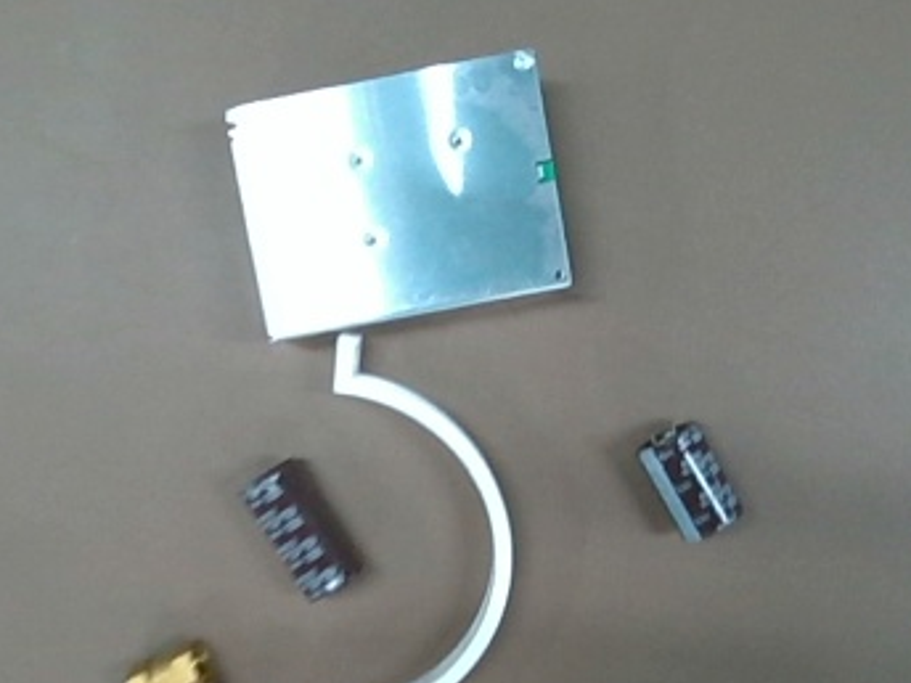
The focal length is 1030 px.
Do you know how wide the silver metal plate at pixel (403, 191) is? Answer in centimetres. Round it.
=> about 13 centimeters
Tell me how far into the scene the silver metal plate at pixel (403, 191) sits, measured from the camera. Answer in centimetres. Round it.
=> about 43 centimeters
